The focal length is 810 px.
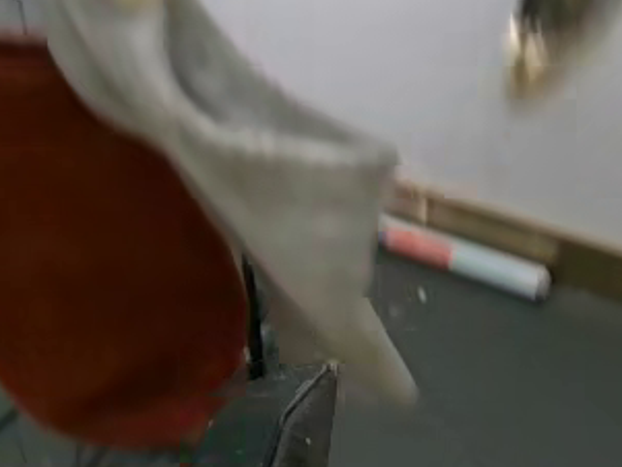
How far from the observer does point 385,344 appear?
0.23 m

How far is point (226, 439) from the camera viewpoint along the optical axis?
0.08m

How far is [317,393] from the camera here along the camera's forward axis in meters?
0.09

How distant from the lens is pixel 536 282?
42.57 inches
